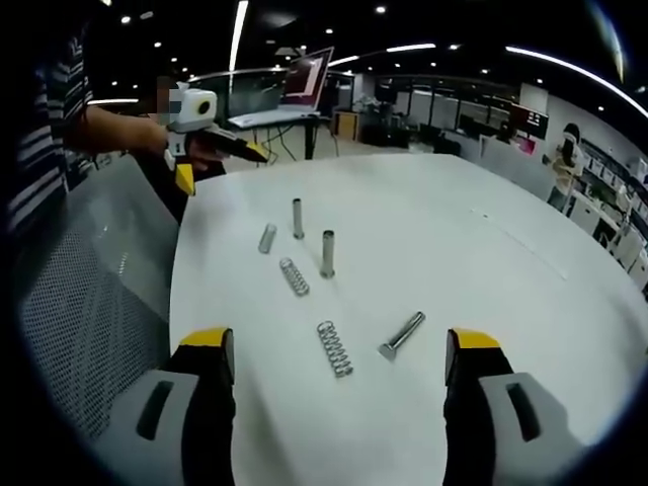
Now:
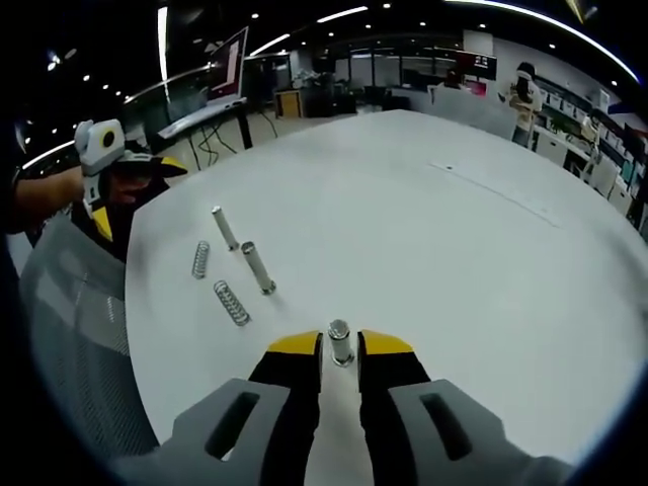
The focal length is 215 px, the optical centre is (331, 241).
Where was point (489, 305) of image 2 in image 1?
[498, 325]
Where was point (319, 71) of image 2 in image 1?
[380, 99]
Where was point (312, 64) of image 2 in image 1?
[374, 90]
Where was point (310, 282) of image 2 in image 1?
[363, 277]
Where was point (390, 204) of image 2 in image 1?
[433, 234]
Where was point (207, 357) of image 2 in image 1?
[260, 316]
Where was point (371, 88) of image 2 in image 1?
[426, 127]
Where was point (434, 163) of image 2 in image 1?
[474, 210]
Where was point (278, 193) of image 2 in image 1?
[341, 204]
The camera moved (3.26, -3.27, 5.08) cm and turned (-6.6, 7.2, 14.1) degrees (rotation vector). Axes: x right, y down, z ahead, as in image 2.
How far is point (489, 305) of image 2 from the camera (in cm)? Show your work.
Same point in image 1: (498, 325)
Lens distortion: too large to triangulate
Depth by eye ≈ 15.8 cm
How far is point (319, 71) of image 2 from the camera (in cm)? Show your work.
Same point in image 1: (380, 99)
Lens distortion: too large to triangulate
Depth by eye ≈ 376.9 cm
